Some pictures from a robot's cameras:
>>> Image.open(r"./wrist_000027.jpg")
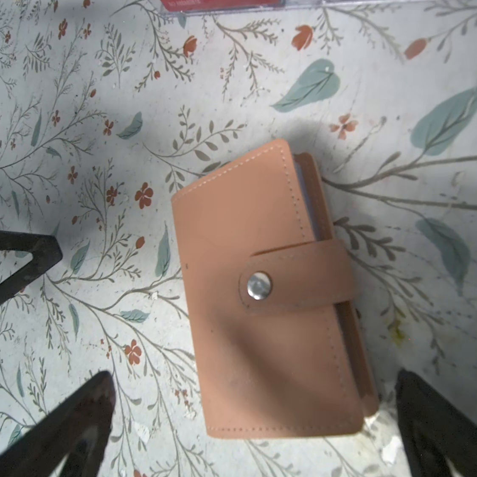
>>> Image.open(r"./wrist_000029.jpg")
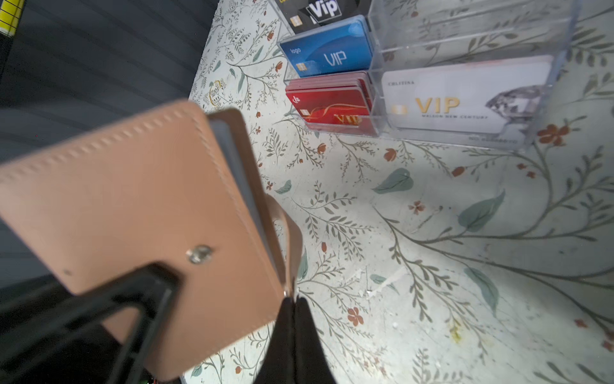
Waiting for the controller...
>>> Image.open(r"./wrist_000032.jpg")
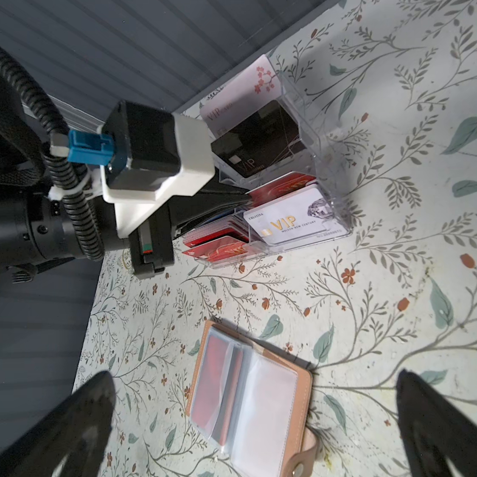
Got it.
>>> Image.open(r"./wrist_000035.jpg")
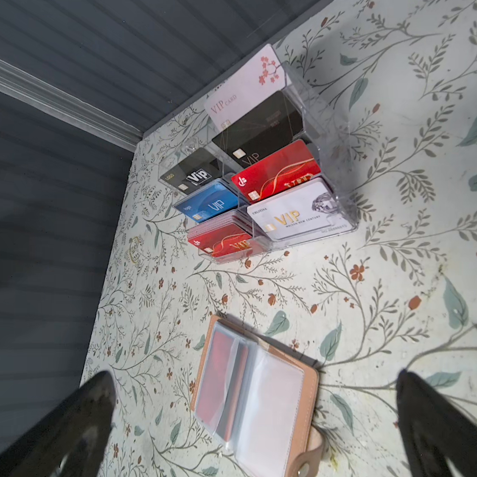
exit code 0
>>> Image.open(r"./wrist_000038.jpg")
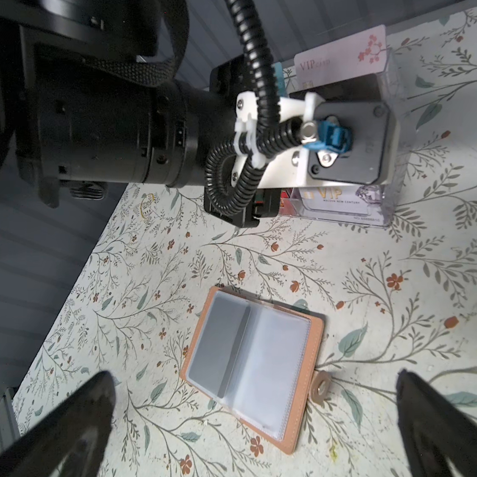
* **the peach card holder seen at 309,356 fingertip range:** 17.3 centimeters
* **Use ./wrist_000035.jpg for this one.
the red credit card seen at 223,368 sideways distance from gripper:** left 3.3 centimeters
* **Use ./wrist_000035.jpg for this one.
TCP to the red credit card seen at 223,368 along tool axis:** 14.4 centimeters
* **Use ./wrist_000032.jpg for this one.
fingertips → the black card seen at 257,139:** 20.5 centimeters
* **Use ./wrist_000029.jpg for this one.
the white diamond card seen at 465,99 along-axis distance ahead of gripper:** 8.4 centimeters
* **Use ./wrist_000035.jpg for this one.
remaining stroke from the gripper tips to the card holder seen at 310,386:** 9.1 centimeters
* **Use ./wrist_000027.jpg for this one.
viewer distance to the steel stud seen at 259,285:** 10.9 centimeters
